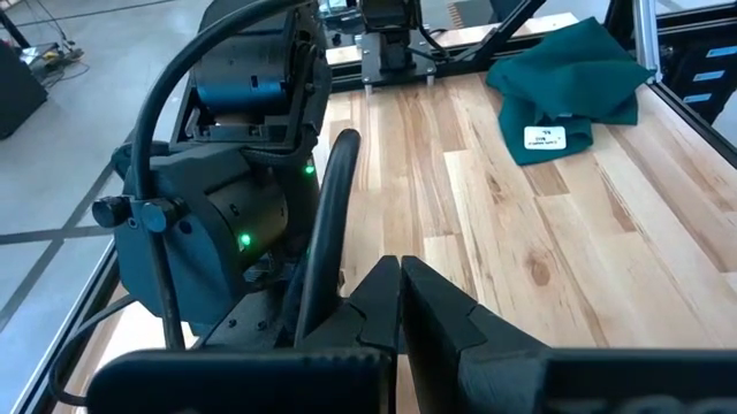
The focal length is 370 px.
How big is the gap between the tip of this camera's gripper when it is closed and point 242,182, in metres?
0.104

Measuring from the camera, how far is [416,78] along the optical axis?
64.5 cm

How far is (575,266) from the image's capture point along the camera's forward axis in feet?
1.220

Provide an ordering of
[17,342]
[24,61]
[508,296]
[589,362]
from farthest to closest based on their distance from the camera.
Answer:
1. [24,61]
2. [17,342]
3. [508,296]
4. [589,362]

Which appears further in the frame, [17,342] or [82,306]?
[17,342]

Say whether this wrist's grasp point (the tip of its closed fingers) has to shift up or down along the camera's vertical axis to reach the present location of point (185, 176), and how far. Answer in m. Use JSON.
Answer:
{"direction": "up", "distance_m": 0.033}

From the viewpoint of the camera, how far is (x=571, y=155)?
479 millimetres

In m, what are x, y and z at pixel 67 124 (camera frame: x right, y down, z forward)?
(-2.207, -0.625, 2.675)

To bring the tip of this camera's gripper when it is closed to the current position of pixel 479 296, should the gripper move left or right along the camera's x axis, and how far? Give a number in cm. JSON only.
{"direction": "right", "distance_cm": 9.6}

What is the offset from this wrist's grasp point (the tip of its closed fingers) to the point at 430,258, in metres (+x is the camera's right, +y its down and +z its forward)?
(0.053, 0.032, 0.295)

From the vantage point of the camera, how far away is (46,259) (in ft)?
5.802

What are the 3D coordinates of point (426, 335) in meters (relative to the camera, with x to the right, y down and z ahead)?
(0.011, 0.026, 0.077)

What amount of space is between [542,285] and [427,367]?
32.8 cm

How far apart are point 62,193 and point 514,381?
272.9 cm

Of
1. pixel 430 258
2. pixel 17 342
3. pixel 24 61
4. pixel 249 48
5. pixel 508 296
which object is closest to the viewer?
pixel 249 48

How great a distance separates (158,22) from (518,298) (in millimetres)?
4772

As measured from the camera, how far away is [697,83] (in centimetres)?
67.0

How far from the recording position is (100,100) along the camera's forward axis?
9.378 feet

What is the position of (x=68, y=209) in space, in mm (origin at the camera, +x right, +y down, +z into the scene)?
(-1644, -5, 2001)

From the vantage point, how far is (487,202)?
44.6cm

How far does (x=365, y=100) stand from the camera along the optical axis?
64.5 cm

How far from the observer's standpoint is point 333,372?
35mm

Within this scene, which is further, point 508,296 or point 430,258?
point 430,258

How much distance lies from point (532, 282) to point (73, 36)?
5303 mm

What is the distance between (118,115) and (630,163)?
10.291 feet

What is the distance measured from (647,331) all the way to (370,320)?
358mm

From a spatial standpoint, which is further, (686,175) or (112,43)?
(112,43)
